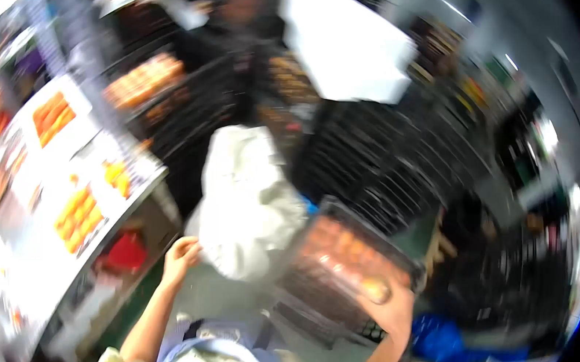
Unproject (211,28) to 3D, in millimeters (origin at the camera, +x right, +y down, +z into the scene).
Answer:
(-318, -657, 767)

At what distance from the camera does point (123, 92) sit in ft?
1.82

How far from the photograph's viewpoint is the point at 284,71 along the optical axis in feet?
2.83

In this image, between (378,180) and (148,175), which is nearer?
(148,175)

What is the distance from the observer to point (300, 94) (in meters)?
0.89

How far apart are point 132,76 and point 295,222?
793 mm

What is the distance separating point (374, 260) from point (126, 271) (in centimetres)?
107.8

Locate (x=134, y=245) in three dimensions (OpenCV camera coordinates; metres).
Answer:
(-0.700, 0.307, 0.824)

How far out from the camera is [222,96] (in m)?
0.88

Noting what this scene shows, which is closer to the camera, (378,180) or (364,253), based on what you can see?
(364,253)

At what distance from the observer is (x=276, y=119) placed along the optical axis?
1045mm

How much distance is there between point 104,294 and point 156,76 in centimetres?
101.4

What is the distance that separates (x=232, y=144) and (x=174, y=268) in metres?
0.53

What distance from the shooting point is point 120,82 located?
0.56 metres

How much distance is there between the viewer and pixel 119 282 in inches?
31.23

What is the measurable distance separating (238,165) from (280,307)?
1.846 ft

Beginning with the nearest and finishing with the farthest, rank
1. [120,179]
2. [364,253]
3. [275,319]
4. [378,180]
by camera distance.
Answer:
[120,179], [364,253], [275,319], [378,180]

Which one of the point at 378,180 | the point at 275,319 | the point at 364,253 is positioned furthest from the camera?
the point at 378,180

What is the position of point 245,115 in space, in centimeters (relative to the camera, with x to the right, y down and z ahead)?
(-21.6, -32.1, 105.9)

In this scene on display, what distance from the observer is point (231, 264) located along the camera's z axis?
81.6cm

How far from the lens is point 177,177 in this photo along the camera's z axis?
0.95 m

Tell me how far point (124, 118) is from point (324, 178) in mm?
1028

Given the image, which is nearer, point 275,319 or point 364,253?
point 364,253
